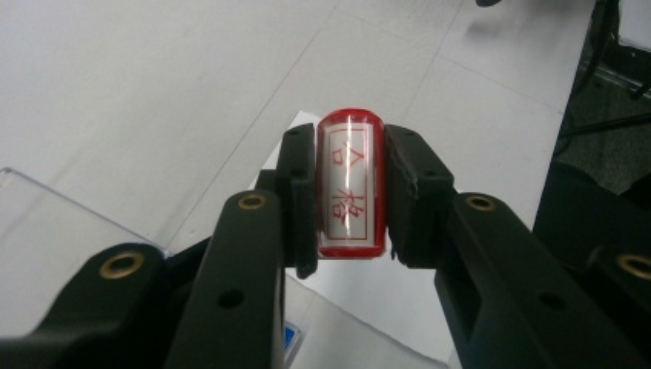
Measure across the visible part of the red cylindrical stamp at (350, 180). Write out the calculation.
Physical size: about 4.6 cm
Endpoints: (350, 109), (350, 257)
Size in pixels = 257 - 109 = 148 px
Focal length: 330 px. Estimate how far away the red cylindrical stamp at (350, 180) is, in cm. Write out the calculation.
Distance = focal length * physical size / size in pixels = 330 * 4.6 / 148 = 10.3 cm
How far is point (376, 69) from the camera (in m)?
0.257
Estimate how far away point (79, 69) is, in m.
0.240
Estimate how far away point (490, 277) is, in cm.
6.0
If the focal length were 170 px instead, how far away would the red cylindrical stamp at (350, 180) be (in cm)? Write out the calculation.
Distance = focal length * physical size / size in pixels = 170 * 4.6 / 148 = 5.3 cm
